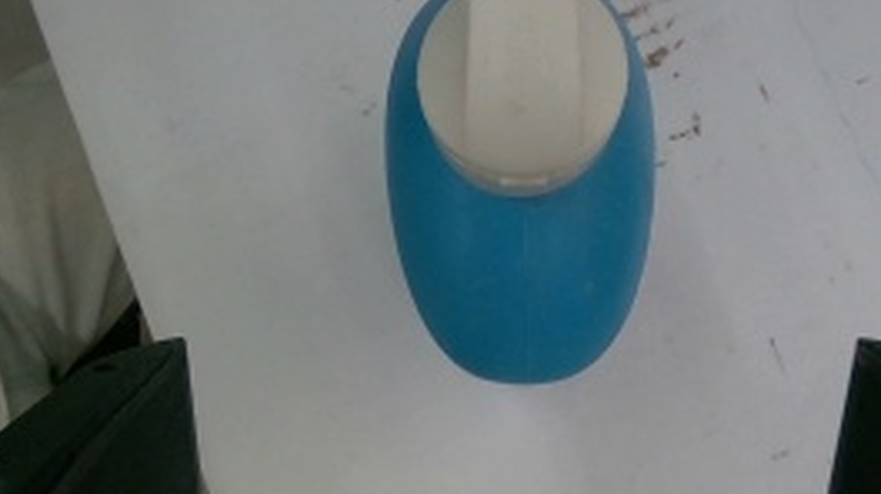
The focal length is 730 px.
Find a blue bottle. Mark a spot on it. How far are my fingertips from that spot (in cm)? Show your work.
Where the fingertips would meet: pixel (503, 372), depth ≈ 11.2 cm
Blue bottle: pixel (518, 118), depth ≈ 10.8 cm
Ahead = object depth − fingertip depth = 10.8 − 11.2 = -0.4 cm
Right of the fingertips ≈ 0.2 cm
Down from the fingertips ≈ -3.8 cm
Straight-line distance = √(ahead² + right² + down²) = √((-0.4)² + 0.2² + (-3.8)²) = 3.8 cm
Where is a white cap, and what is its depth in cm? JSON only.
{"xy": [522, 65], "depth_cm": 10.5}
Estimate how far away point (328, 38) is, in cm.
31.1
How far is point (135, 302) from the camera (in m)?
0.540
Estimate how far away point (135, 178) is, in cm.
31.5
